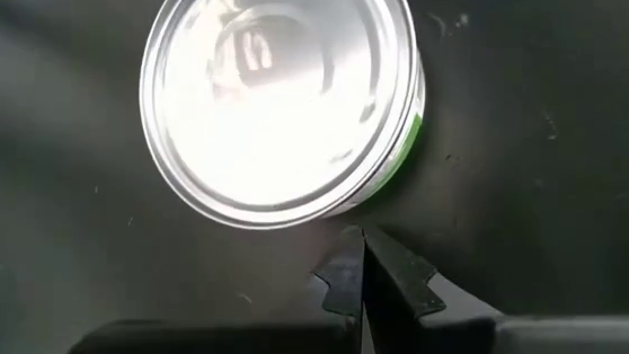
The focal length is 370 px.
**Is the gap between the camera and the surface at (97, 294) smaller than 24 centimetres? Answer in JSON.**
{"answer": true}

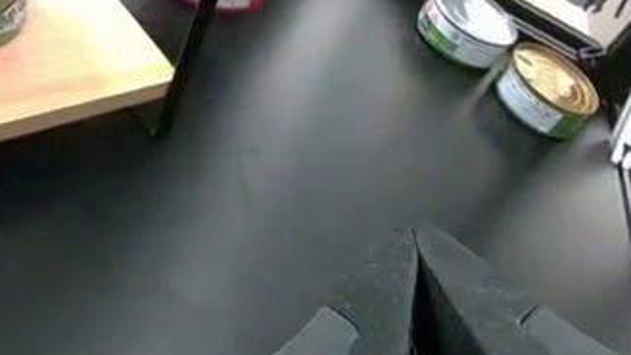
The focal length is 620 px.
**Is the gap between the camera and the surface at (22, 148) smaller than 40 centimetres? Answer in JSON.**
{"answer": true}

